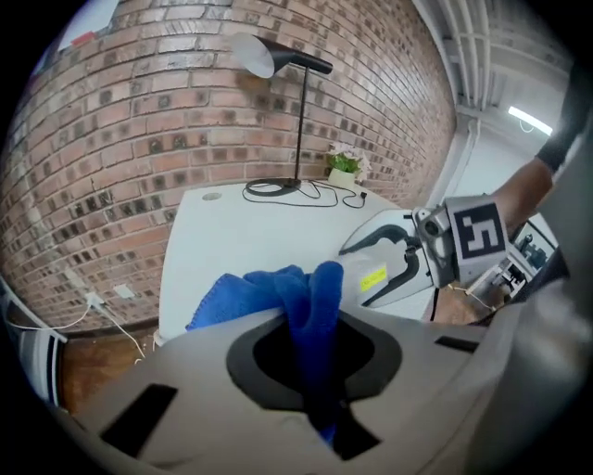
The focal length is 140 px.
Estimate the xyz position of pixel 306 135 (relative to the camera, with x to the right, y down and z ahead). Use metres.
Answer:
(-0.009, -0.386, 0.500)

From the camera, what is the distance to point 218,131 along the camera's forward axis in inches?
13.02

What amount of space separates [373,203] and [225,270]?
545 millimetres

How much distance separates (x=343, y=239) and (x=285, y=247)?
12.7 centimetres

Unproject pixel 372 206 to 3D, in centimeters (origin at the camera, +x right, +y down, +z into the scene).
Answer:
(24.1, -9.5, 50.1)

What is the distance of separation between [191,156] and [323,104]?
0.523 m

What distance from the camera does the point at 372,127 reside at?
0.648 meters

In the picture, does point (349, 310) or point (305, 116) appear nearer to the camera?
point (349, 310)

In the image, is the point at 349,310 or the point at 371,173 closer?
the point at 349,310

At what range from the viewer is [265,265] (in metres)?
0.208

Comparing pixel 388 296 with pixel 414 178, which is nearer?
pixel 388 296

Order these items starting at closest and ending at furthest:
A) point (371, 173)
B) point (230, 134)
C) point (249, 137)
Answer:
point (230, 134)
point (249, 137)
point (371, 173)

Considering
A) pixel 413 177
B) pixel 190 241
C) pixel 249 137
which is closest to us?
pixel 190 241

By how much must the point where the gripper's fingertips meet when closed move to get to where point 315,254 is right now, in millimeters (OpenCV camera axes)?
(5, -12, 139)

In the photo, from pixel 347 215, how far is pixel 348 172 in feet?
0.985

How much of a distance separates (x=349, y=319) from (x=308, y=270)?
0.482 ft

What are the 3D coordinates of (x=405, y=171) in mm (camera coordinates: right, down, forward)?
(965, -603, 1168)

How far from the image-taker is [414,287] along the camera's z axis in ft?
0.431

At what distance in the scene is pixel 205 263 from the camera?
0.605ft

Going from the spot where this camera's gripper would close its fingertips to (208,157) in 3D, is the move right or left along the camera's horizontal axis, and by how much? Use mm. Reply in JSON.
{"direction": "left", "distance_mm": 328}

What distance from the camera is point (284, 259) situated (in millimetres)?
227

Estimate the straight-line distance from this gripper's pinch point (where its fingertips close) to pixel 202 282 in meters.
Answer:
0.163

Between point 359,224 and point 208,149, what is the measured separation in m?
0.511

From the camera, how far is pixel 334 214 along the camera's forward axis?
38.8 centimetres

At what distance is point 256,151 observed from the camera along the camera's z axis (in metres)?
0.437

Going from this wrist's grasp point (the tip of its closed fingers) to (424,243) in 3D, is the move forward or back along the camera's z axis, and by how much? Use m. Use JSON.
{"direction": "forward", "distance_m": 0.029}

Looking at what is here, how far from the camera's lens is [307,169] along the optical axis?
1.959 feet
